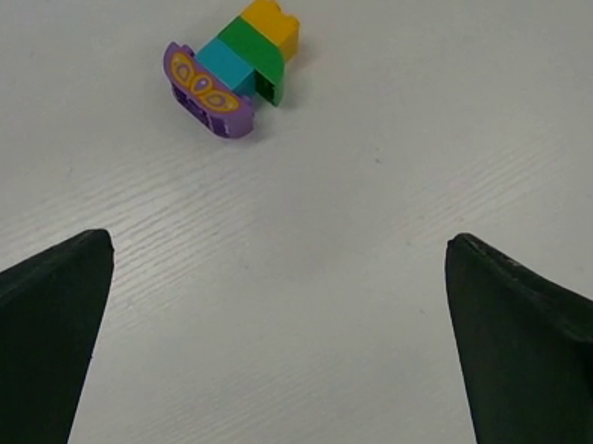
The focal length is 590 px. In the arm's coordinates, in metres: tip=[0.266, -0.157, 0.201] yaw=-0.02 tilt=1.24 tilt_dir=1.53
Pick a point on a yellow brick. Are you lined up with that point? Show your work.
Yellow brick: pixel (266, 17)
Going straight down, the gripper lands at: (268, 324)
Gap right in the image ≈ -0.005 m
Gap up in the image ≈ 0.172 m
Image right, in the arm's axes = (cos(yaw), sin(yaw)) = (cos(-0.02), sin(-0.02)) = (1.000, -0.020)
Image up, in the arm's axes = (-sin(yaw), cos(yaw)) = (0.020, 1.000)
Move = gap right * image right + gap up * image up = -0.005 * (1.000, -0.020) + 0.172 * (0.020, 1.000) = (-0.002, 0.172) m
New position = tip + move = (0.266, -0.157) + (-0.002, 0.172) = (0.264, 0.015) m
Length of the move = sqrt((-0.002)^2 + 0.172^2) = 0.172 m
Lined up (within 0.02 m)? 0.172 >= 0.02, so no
